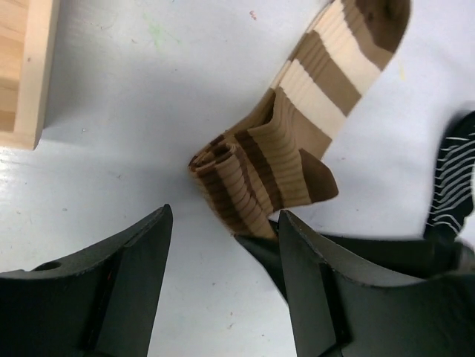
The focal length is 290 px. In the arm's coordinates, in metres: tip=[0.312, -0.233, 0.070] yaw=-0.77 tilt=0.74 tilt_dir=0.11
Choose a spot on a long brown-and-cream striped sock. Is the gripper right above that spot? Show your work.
Long brown-and-cream striped sock: pixel (261, 169)
Going straight down, the gripper lands at: (184, 181)
Gap right in the image ≈ 0.055 m
Gap up in the image ≈ 0.004 m
Image right, in the arm's axes = (cos(yaw), sin(yaw)) = (cos(-0.77), sin(-0.77)) = (0.718, -0.696)
Image up, in the arm's axes = (-sin(yaw), cos(yaw)) = (0.696, 0.718)
Move = gap right × image right + gap up × image up = 0.055 × (0.718, -0.696) + 0.004 × (0.696, 0.718) = (0.042, -0.035) m
New position = tip + move = (0.312, -0.233) + (0.042, -0.035) = (0.354, -0.268) m
Distance to move = √(0.042² + (-0.035)²) = 0.055 m
Lined up (within 0.02 m)? 0.055 ≥ 0.02, so no
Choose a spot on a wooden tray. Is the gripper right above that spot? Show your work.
Wooden tray: pixel (17, 16)
Going straight down, the gripper lands at: (184, 181)
Gap right in the image ≈ -0.076 m
Gap up in the image ≈ 0.092 m
Image right, in the arm's axes = (cos(yaw), sin(yaw)) = (cos(-0.77), sin(-0.77)) = (0.718, -0.696)
Image up, in the arm's axes = (-sin(yaw), cos(yaw)) = (0.696, 0.718)
Move = gap right × image right + gap up × image up = -0.076 × (0.718, -0.696) + 0.092 × (0.696, 0.718) = (0.009, 0.119) m
New position = tip + move = (0.312, -0.233) + (0.009, 0.119) = (0.321, -0.114) m
Distance to move = √(0.009² + 0.119²) = 0.119 m
Lined up (within 0.02 m)? 0.119 ≥ 0.02, so no
